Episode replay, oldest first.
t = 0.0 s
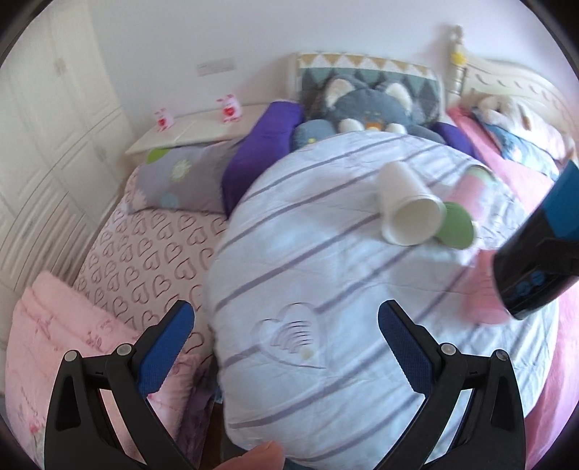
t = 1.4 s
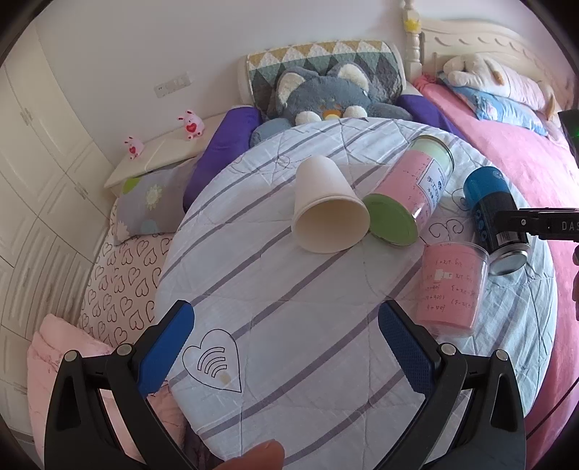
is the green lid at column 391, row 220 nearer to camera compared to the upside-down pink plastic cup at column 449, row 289 No
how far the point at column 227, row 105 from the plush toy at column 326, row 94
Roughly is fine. 0.66 metres
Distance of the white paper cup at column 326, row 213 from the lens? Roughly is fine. 0.21 metres
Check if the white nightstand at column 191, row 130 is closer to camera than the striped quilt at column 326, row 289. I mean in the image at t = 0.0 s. No
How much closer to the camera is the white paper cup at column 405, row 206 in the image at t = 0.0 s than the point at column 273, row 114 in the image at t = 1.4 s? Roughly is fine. 0.64 metres
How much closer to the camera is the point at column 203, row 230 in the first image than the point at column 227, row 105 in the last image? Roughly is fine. 0.22 metres
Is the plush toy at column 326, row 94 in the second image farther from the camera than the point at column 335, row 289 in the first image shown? Yes
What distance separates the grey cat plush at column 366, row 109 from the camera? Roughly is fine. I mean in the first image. 0.73 metres
